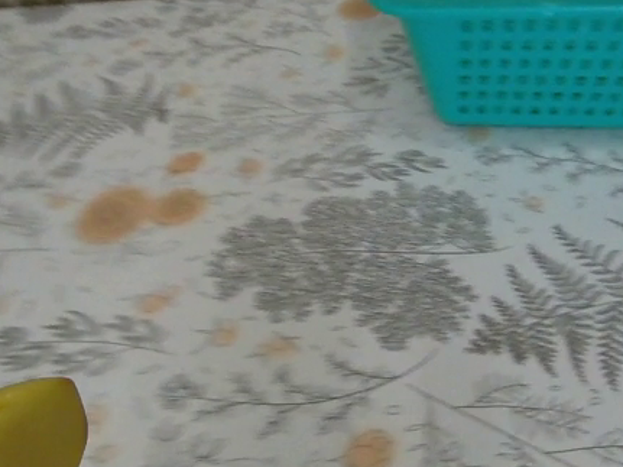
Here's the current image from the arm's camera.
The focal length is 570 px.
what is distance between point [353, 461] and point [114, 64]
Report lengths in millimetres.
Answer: 373 millimetres
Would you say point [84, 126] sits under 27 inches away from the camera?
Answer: yes
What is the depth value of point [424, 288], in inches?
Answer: 11.2 inches
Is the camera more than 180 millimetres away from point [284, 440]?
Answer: yes
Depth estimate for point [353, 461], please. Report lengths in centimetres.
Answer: 24.1 centimetres
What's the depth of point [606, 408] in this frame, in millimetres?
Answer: 234 millimetres
